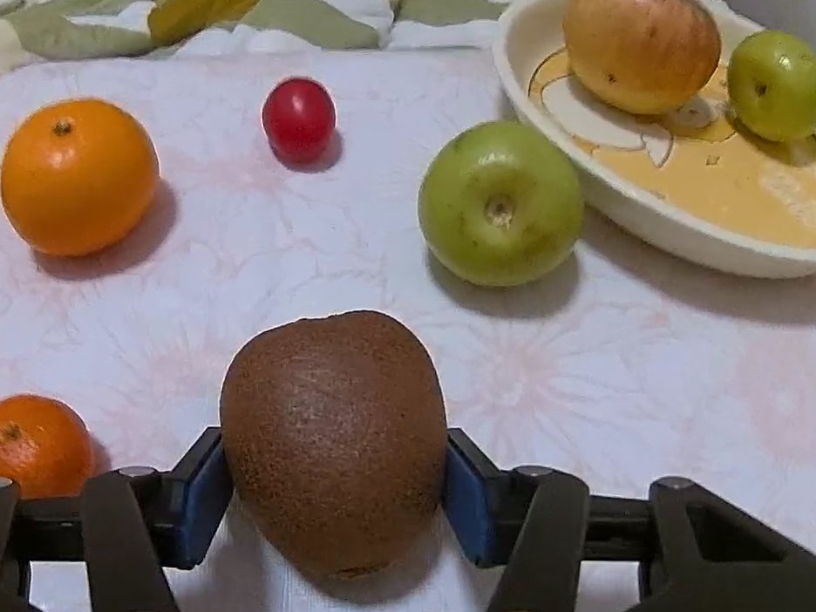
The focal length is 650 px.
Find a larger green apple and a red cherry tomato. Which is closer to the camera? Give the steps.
Larger green apple: pixel (497, 197), depth ~ 18.8 cm
Red cherry tomato: pixel (299, 111), depth ~ 24.5 cm
Compare the depths: 18.8 < 24.5
Answer: larger green apple
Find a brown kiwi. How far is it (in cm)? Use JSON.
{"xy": [332, 413], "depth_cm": 11.8}
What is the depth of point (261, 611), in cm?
14.9
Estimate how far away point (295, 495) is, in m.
0.12
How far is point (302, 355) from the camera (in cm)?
12.6
